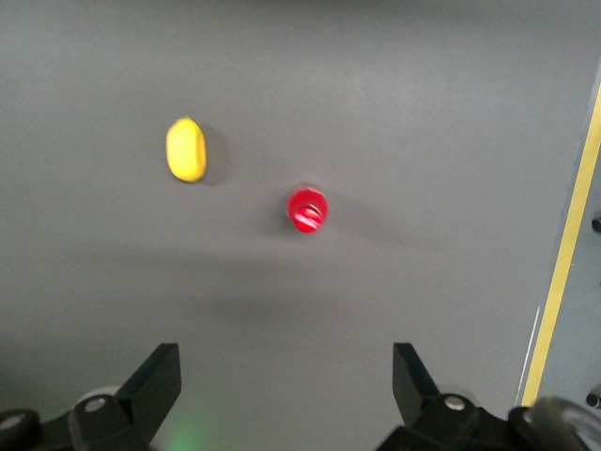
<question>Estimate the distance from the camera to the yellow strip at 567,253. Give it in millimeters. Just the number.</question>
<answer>581</answer>
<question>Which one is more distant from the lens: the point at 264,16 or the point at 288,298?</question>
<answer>point at 288,298</answer>
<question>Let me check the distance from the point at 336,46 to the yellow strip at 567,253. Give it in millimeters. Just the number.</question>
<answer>490</answer>
